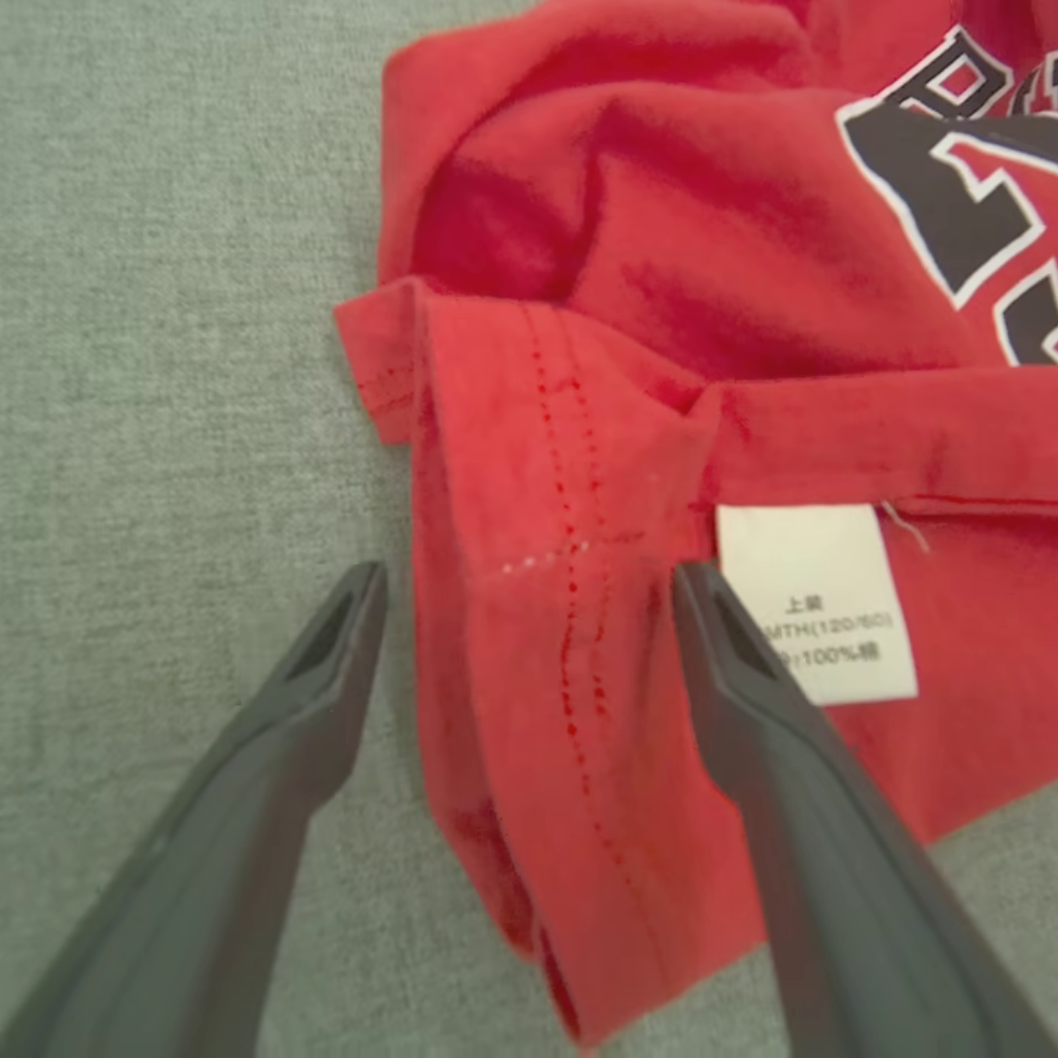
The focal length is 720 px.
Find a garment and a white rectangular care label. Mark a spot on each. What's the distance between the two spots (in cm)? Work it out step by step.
Garment: pixel (761, 291), depth ≈ 10.8 cm
White rectangular care label: pixel (800, 553), depth ≈ 10.5 cm
Difference across the image ≈ 4.0 cm
Depth difference = 10.8 − 10.5 = 0.3 cm
Straight-line distance = √(difference across the image² + depth difference²) = √(4.0² + 0.3²) = 4.0 cm
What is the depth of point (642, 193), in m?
0.103
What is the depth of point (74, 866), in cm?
8.7
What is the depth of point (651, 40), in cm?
11.1
